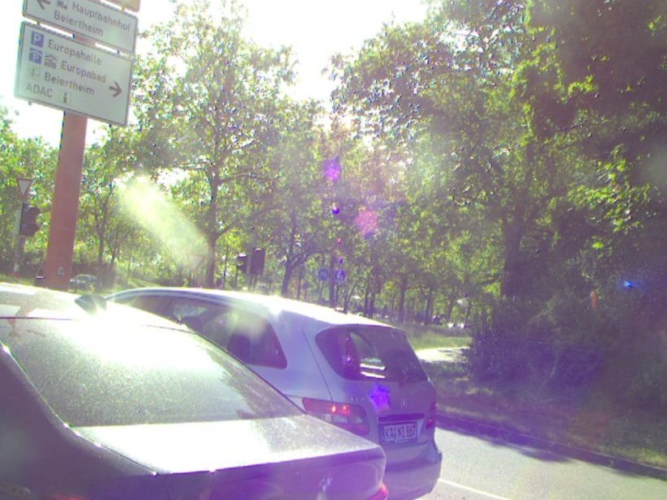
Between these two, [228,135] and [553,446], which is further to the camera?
[228,135]

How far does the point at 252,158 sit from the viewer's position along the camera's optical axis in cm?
3982

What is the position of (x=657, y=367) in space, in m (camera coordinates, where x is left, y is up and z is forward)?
(-5.80, -2.03, 14.12)

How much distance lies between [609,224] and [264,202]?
19408 millimetres

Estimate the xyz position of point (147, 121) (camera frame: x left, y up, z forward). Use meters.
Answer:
(7.87, 5.19, 34.57)

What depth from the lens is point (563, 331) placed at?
1577 centimetres

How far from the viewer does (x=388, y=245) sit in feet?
100

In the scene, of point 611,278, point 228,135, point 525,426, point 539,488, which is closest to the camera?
point 539,488

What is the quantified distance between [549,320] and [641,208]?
4.03 m

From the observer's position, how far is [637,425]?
13.2m

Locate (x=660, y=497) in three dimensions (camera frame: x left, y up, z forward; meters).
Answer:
(-3.80, -2.78, 9.07)

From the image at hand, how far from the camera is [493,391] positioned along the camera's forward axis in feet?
55.0

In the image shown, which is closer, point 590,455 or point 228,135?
point 590,455

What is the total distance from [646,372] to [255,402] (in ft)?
44.4

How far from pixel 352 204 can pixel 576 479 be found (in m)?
22.1

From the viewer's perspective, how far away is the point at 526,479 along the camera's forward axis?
30.0 feet

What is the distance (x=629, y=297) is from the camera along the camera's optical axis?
17.4 metres

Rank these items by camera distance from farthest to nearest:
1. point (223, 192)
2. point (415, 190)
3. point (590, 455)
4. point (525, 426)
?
point (223, 192) → point (415, 190) → point (525, 426) → point (590, 455)

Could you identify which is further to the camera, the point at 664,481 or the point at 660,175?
the point at 660,175

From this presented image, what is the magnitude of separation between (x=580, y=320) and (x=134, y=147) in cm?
2275

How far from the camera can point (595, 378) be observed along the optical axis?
15.4 meters

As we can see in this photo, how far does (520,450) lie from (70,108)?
885 cm

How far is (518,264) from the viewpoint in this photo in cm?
3364
